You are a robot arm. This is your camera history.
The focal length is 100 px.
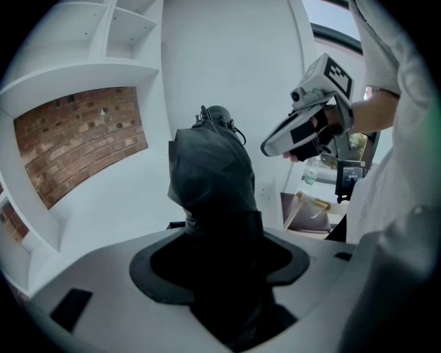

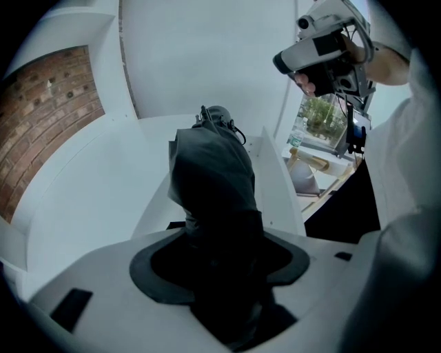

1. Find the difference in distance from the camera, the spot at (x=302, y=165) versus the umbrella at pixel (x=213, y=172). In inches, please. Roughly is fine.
18 in.
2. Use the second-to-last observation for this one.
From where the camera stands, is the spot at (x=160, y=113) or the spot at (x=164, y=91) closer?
The spot at (x=160, y=113).
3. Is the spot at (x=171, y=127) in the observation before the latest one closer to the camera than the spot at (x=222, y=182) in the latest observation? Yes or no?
No.
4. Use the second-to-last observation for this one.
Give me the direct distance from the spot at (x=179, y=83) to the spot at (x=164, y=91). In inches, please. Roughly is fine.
7 in.
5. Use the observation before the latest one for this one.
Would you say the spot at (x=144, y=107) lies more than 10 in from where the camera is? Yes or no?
Yes.
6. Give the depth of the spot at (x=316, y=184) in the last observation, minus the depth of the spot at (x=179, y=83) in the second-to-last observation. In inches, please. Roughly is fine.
-6 in.
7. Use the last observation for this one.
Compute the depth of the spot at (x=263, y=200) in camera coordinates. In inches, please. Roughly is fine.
10 in.
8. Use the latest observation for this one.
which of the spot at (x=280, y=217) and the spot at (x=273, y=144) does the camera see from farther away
The spot at (x=273, y=144).
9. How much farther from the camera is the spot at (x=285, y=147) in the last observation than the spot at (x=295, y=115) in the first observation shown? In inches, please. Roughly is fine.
20 in.
